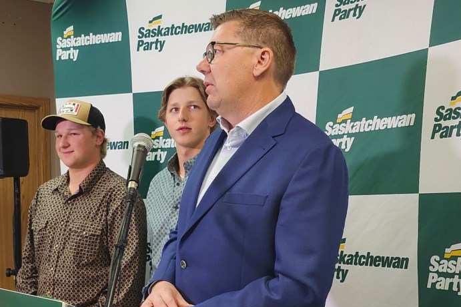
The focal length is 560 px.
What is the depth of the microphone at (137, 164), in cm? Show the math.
Edge pixels: (141, 132), (136, 189)
True size across the view: about 12.6 cm
Size in pixels = sqrt((141 - 136)^2 + (189 - 132)^2) = 57 px
Distance = focal length * true size / size in pixels = 560 * 12.6 / 57 = 123.8 cm
